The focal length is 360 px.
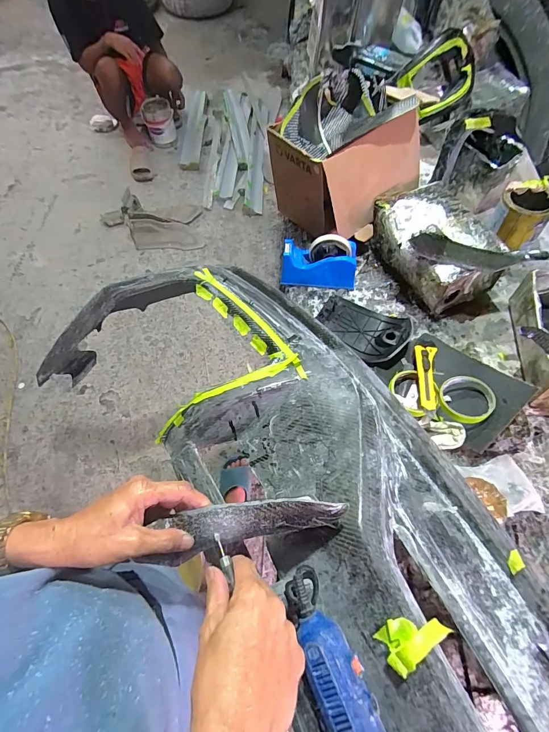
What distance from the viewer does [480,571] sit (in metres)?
0.42

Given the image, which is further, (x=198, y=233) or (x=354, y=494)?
(x=198, y=233)

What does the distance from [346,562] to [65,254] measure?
83.27 inches

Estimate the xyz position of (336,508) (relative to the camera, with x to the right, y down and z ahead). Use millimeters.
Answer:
(64, 147, 369)

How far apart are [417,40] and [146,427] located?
1.70m

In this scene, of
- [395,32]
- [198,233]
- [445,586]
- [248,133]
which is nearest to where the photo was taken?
[445,586]

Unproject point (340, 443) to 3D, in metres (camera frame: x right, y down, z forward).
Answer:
(0.087, 0.101, 0.469)

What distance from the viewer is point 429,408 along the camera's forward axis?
0.61m

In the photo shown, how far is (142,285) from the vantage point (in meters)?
0.70

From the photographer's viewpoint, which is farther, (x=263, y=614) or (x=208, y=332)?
(x=208, y=332)

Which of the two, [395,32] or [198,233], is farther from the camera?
[198,233]

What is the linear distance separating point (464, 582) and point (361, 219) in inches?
26.93

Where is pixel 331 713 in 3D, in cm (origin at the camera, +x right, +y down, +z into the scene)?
(5.4, 32.9, 33.9)

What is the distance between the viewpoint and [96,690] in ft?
0.86

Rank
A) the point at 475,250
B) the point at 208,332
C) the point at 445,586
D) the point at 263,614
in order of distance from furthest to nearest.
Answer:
the point at 208,332 → the point at 475,250 → the point at 445,586 → the point at 263,614

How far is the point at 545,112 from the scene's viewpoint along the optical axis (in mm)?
1529

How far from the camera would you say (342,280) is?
0.78m

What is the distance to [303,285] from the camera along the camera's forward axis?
2.596 feet

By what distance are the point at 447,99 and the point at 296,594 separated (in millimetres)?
1169

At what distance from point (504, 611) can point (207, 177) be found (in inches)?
94.24

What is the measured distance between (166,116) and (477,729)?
282.0cm

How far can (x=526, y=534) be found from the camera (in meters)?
0.56

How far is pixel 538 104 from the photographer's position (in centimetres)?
153.6
